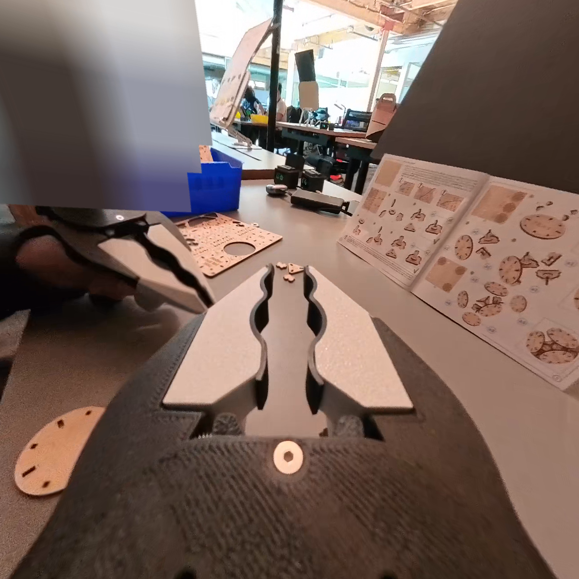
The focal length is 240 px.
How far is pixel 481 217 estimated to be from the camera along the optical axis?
0.981 feet

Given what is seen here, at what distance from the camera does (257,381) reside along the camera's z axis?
2.75 inches

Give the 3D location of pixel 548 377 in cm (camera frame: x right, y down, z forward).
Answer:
(26.5, 9.0, 24.9)

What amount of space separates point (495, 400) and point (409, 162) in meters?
0.339

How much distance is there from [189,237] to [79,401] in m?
0.298

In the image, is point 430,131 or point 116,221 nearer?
point 116,221

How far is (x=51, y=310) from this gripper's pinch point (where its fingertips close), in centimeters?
28.4

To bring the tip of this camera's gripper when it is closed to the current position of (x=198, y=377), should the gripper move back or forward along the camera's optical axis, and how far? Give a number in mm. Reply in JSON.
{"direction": "back", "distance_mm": 82}

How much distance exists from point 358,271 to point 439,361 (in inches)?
7.02

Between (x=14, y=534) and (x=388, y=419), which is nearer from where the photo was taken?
(x=388, y=419)

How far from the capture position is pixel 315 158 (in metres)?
3.184

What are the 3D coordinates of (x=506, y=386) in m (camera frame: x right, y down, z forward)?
(0.214, 0.096, 0.240)

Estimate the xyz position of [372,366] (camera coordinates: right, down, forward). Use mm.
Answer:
(25, 24, 74)

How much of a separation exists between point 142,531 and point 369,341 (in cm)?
7.1

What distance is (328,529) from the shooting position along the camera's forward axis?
41 millimetres

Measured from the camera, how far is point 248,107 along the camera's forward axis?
4.082 meters

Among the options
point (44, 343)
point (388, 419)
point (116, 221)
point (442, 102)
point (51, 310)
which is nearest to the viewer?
point (388, 419)

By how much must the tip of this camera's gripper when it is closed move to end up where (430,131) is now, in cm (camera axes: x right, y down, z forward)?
(21.6, -22.8, 22.0)

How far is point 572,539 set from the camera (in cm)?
15.1

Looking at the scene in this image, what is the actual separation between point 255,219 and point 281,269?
8.15 inches

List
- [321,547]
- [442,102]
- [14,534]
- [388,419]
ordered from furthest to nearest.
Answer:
[442,102]
[14,534]
[388,419]
[321,547]

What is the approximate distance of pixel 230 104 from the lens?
1.087 metres

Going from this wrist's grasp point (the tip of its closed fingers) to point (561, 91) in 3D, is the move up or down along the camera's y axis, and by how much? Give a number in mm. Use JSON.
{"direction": "up", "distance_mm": 204}

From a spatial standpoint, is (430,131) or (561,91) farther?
(430,131)

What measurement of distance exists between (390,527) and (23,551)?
0.665ft

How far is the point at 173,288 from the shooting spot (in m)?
0.205

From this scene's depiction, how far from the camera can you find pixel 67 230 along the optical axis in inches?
7.21
